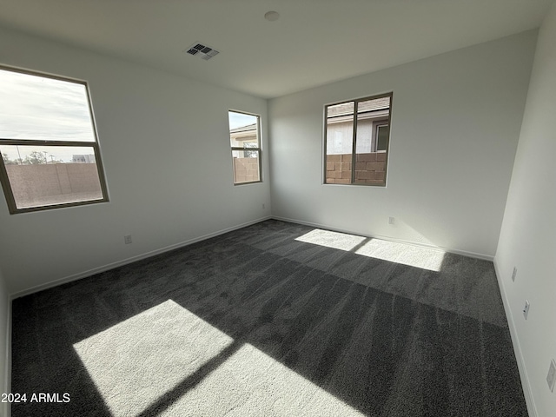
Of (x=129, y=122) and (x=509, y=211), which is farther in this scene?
(x=129, y=122)

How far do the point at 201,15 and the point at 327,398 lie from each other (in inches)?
123

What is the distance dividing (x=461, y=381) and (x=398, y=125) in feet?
10.2

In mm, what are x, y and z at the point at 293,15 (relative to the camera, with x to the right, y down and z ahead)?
(140, -1782, 2066)

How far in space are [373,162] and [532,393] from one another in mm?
3414

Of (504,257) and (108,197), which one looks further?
(108,197)

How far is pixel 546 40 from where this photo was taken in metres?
2.04

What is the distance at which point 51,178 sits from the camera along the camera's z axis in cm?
256

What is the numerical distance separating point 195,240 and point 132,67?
2.66 m

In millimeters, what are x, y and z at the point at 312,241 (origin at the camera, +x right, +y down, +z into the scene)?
(591, 576, 3863)

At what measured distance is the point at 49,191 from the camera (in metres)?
2.56

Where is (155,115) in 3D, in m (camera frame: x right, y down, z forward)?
(-1.76, -1.34, 3.24)

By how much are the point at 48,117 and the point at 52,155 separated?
1.32 feet

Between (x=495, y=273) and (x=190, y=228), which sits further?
(x=190, y=228)

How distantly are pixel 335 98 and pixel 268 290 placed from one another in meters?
3.38

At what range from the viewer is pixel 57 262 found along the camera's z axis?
263 cm

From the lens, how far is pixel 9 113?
2264 millimetres

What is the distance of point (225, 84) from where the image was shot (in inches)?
153

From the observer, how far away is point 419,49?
109 inches

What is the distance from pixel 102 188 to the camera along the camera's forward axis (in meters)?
2.89

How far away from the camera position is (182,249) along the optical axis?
11.9 ft

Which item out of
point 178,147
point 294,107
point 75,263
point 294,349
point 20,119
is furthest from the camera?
point 294,107

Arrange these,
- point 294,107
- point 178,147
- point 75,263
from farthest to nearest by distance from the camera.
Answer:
point 294,107
point 178,147
point 75,263
